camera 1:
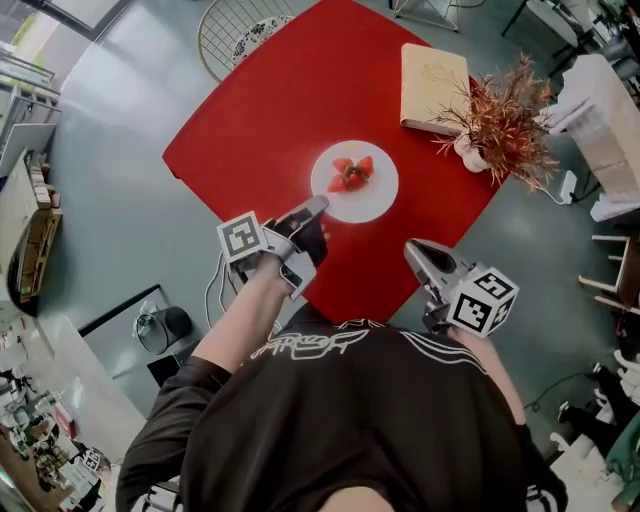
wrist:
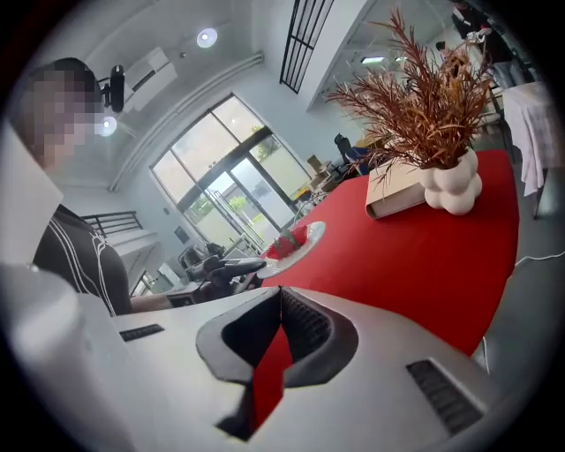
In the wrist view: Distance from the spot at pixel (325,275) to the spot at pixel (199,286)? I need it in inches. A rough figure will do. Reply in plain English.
The spot at pixel (199,286) and the spot at pixel (325,275) are 10 in apart.
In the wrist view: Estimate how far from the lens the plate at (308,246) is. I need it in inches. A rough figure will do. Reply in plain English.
The distance between the camera and the plate at (308,246) comes out to 9 in.
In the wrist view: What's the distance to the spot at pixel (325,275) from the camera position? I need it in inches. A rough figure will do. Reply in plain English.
Measured from the camera, the spot at pixel (325,275) is 10 in away.
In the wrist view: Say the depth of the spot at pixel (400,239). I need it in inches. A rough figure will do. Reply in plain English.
Looking through the camera, the spot at pixel (400,239) is about 7 in away.
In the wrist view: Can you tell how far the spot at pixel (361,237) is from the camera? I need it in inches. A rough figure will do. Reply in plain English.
Measured from the camera, the spot at pixel (361,237) is 11 in away.
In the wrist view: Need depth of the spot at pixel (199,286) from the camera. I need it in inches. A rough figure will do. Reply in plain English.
From the lens, the spot at pixel (199,286) is about 8 in away.
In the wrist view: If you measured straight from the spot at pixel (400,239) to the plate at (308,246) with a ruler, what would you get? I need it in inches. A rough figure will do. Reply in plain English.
The spot at pixel (400,239) and the plate at (308,246) sit about 7 in from each other.
